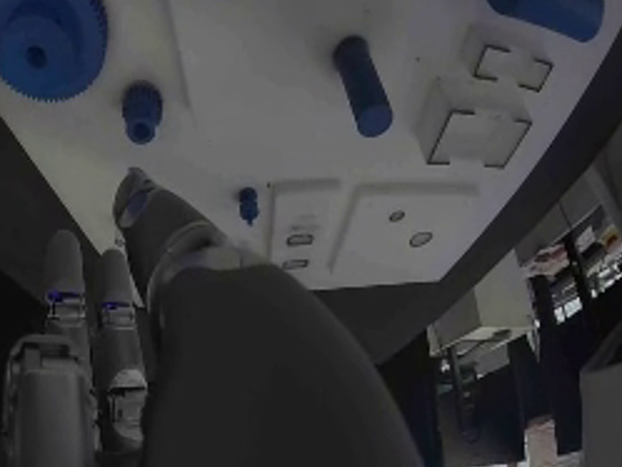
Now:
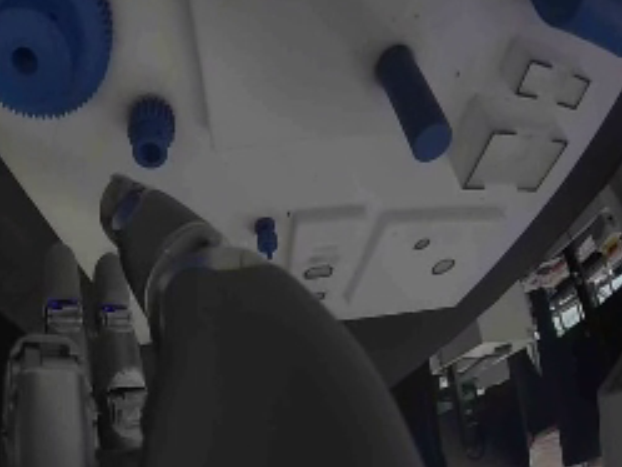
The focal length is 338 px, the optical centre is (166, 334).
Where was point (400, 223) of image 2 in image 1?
[375, 195]
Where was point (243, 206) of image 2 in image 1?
[226, 177]
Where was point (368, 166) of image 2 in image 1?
[338, 142]
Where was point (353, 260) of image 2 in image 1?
[332, 230]
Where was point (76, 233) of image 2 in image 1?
[80, 204]
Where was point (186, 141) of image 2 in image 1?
[171, 119]
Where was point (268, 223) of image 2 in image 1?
[250, 193]
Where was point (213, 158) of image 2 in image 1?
[197, 135]
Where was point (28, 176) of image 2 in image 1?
[37, 150]
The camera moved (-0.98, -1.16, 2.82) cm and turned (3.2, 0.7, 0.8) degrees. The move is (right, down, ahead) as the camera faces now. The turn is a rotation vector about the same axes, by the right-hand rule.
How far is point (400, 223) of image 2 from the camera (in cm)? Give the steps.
Match in image 1: (375, 195)
Lens distortion: too large to triangulate
Depth: about 19.1 cm
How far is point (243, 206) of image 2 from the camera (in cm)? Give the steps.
Match in image 1: (226, 177)
Lens distortion: too large to triangulate
Depth: about 19.9 cm
